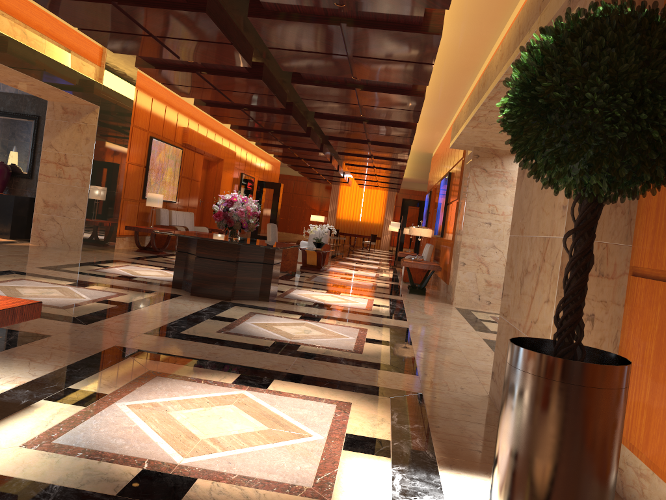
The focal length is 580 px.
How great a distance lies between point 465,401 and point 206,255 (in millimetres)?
4101

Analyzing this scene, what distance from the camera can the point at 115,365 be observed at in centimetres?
380

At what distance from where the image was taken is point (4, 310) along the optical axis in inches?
103

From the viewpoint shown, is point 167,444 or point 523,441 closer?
point 523,441

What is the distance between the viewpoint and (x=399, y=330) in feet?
21.7

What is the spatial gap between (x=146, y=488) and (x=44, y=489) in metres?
0.36

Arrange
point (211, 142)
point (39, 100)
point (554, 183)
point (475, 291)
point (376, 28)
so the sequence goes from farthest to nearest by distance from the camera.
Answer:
point (211, 142), point (39, 100), point (475, 291), point (376, 28), point (554, 183)

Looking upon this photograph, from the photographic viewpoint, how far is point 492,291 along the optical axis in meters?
9.79

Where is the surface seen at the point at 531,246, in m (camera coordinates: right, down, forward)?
(1.24, 0.12, 3.59)

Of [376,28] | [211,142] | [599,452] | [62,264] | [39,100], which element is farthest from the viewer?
[211,142]

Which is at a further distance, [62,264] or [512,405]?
[62,264]

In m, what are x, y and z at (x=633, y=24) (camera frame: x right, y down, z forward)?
(0.87, -0.59, 1.67)

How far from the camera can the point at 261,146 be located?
18.5 metres

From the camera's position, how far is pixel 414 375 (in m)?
4.59

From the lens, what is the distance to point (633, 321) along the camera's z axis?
2766 mm

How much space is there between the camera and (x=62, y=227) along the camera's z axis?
10867mm

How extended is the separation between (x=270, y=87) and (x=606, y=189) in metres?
8.74

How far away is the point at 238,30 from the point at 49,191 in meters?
5.51

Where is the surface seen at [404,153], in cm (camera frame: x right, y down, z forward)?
(196, -201, 1572)

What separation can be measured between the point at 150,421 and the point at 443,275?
9296mm

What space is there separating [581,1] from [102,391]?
3462 mm

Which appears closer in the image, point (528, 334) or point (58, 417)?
point (58, 417)

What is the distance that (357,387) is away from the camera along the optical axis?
404cm
